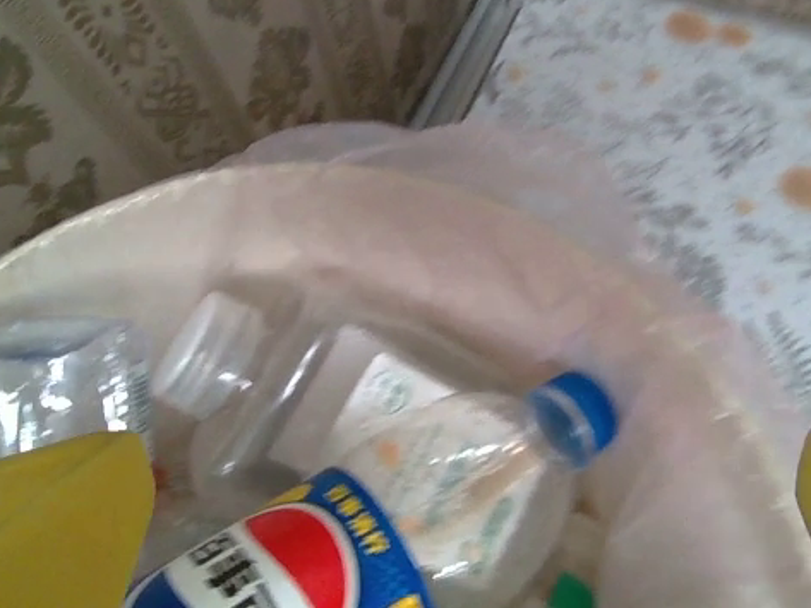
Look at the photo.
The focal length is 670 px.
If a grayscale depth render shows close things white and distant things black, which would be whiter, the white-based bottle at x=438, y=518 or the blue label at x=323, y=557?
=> the blue label
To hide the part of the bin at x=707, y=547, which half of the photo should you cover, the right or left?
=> right
